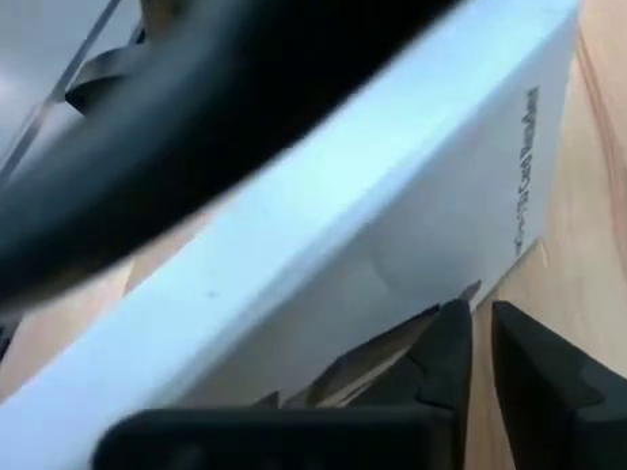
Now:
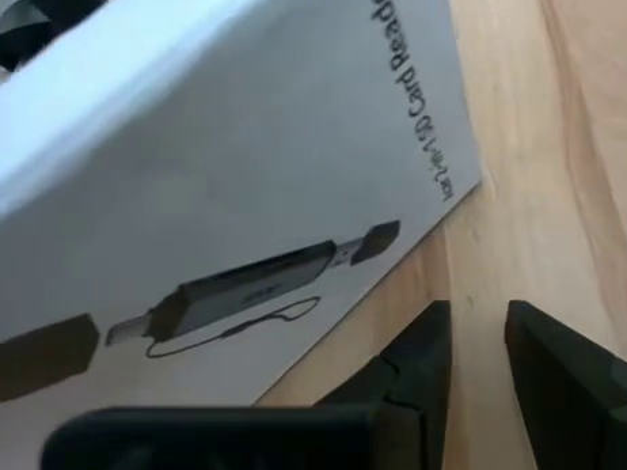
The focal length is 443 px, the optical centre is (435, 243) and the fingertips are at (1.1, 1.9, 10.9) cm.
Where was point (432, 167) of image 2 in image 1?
[516, 231]
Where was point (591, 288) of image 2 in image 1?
out of view
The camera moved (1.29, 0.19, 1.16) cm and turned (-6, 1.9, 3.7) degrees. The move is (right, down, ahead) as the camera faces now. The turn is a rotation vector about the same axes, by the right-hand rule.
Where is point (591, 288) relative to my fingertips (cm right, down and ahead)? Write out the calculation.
In image 1: out of view, so can't triangulate
Estimated depth ≈ 11.1 cm
Right of the camera = (x − centre x) × depth ÷ focal length = (591 − 435) × 11.1 ÷ 443 = 3.9 cm
Down from the camera = (y − centre y) × depth ÷ focal length = (288 − 243) × 11.1 ÷ 443 = 1.1 cm
From the fingertips = (right, down, depth) − fingertips = (3.9, 1.1, 11.1) − (1.1, 1.9, 10.9) = (2.8, -0.8, 0.2) cm
Between the fingers? maybe
